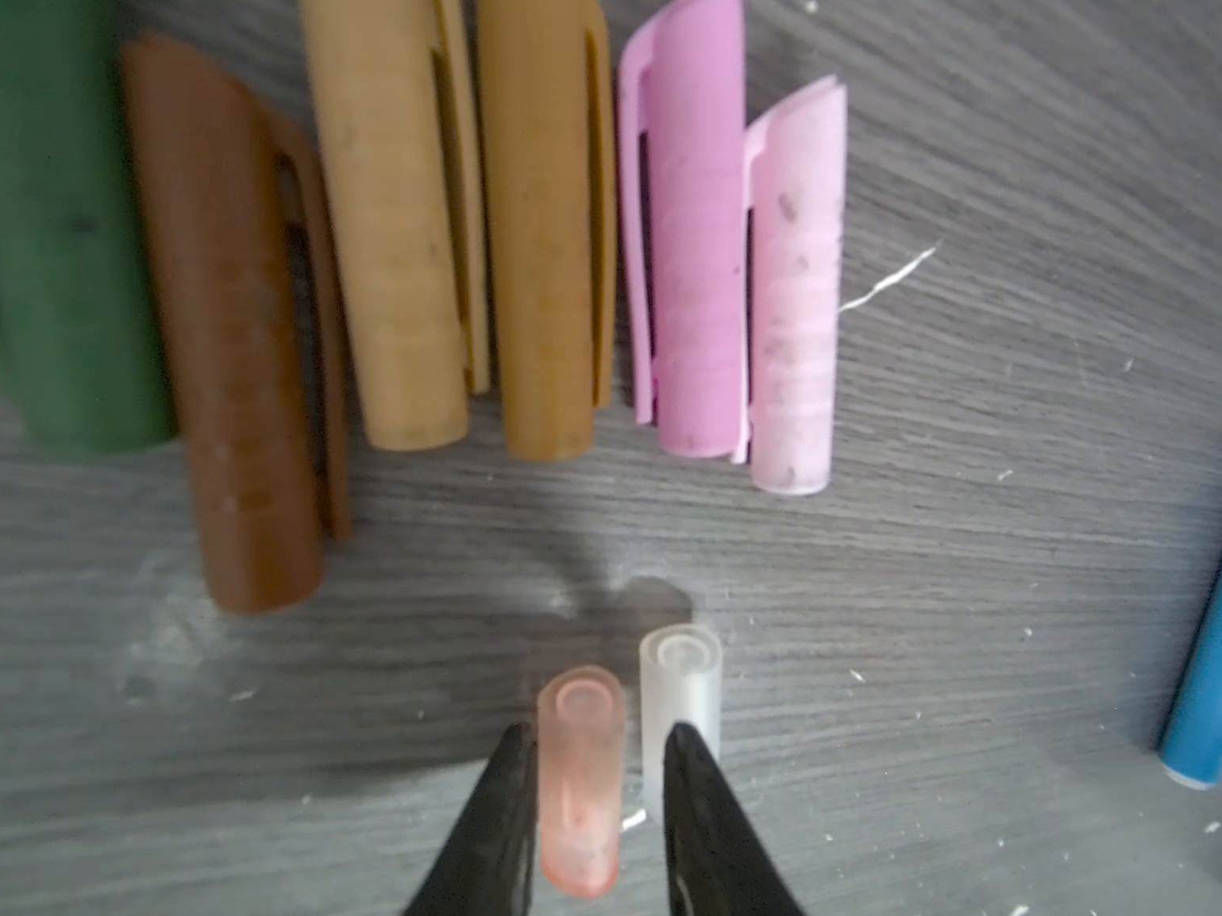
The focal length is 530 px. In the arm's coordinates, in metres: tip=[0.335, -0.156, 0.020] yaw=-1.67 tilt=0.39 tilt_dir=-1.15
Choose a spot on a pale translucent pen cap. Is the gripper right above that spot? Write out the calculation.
Pale translucent pen cap: at (680, 649)
Going straight down, the gripper lands at: (592, 762)
Gap right in the image ≈ 0.019 m
Gap up in the image ≈ 0.014 m
Image right, in the arm's axes = (cos(yaw), sin(yaw)) = (cos(-1.67), sin(-1.67)) = (-0.099, -0.995)
Image up, in the arm's axes = (-sin(yaw), cos(yaw)) = (0.995, -0.099)
Move = gap right × image right + gap up × image up = 0.019 × (-0.099, -0.995) + 0.014 × (0.995, -0.099) = (0.012, -0.020) m
Goal = tip + move = (0.335, -0.156) + (0.012, -0.020) = (0.347, -0.176) m
Length of the move = √(0.012² + (-0.020)²) = 0.023 m
Lined up (within 0.02 m)? 0.023 ≥ 0.02, so no
